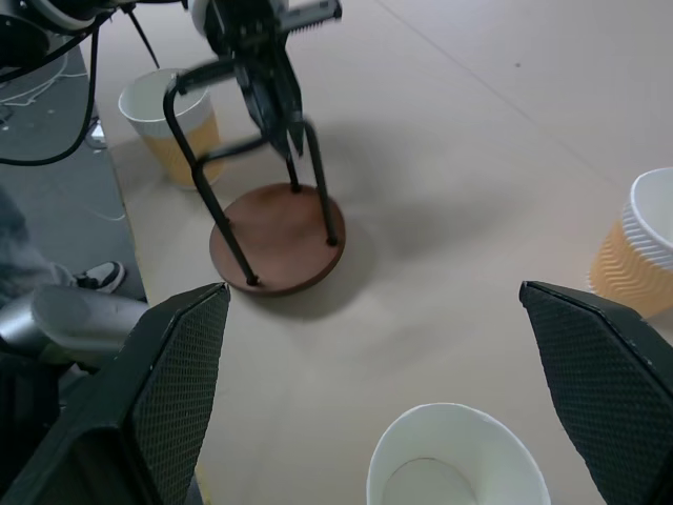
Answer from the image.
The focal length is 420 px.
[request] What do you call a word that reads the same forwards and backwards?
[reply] A word that reads the same in both directions is called a palindrome.
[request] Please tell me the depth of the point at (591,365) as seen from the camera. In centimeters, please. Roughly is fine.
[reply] 8 cm
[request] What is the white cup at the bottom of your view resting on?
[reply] The white cup is on the pale tabletop.
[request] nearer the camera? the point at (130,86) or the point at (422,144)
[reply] the point at (130,86)
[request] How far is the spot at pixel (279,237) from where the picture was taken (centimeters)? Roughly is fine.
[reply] 33 cm
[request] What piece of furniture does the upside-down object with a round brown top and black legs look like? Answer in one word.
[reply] Stool
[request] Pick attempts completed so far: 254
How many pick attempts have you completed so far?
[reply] 254 pick attempts
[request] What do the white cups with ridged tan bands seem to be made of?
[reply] Paper or cardboard
